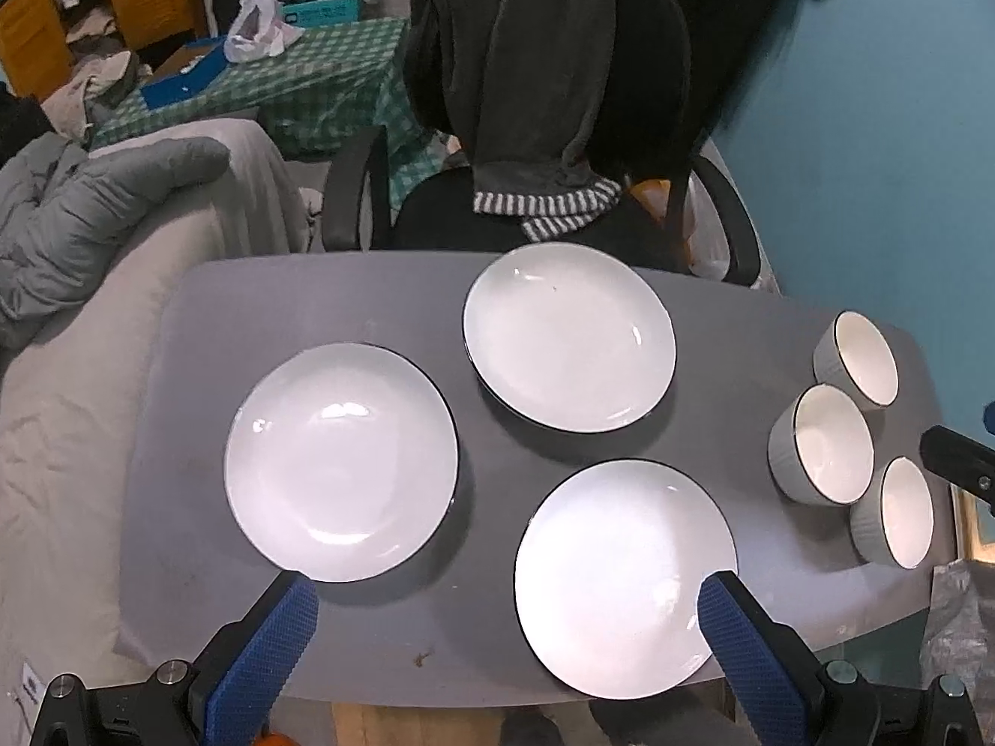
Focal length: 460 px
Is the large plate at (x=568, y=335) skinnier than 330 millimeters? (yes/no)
Yes.

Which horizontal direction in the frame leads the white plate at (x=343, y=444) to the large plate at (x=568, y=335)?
Right.

